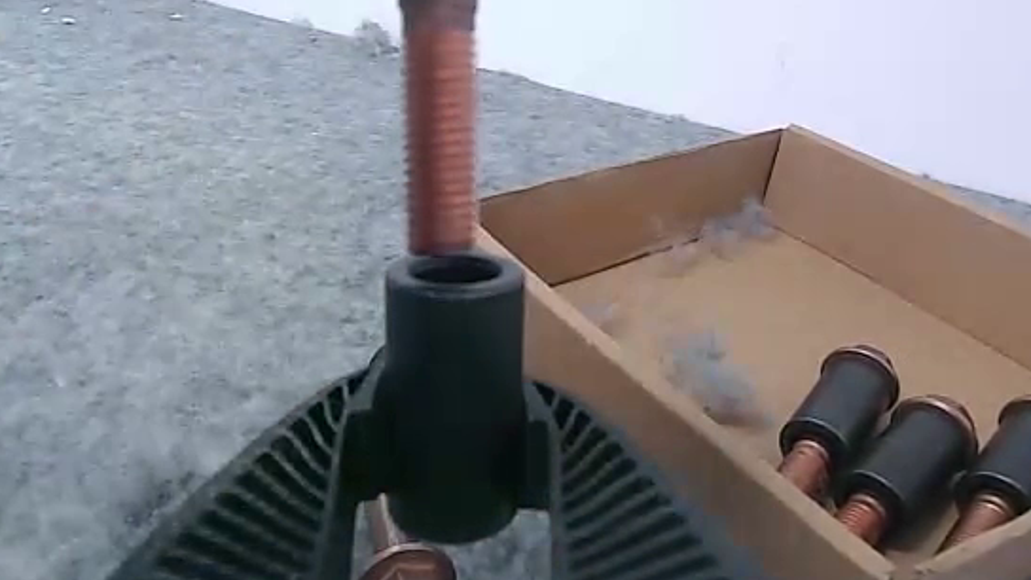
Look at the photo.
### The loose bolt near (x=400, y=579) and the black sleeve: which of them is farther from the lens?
loose bolt

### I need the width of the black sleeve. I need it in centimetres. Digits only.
2.0

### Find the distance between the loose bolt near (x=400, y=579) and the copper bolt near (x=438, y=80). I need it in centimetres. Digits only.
11.2

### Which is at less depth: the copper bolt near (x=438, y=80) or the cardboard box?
copper bolt

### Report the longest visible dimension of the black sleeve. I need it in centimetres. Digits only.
3.8

